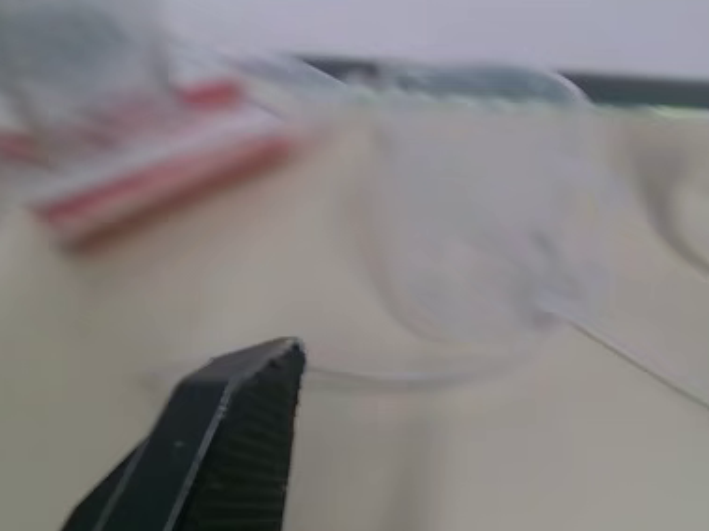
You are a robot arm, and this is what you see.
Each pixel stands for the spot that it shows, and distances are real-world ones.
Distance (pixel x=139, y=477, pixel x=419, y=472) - 217 mm
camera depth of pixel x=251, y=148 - 445 mm
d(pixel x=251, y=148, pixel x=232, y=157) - 15 mm
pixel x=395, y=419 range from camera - 291 mm
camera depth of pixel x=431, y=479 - 267 mm
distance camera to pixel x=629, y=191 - 411 mm
